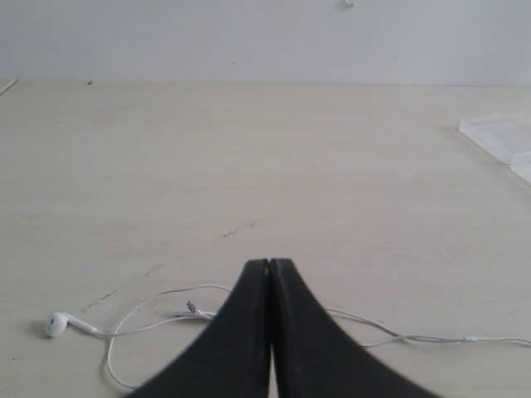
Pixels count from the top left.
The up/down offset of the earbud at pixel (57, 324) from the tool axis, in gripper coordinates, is 0.128 meters down.
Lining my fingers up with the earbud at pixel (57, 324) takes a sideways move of 0.149 meters to the left.
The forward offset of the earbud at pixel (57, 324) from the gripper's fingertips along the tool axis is 0.138 meters.
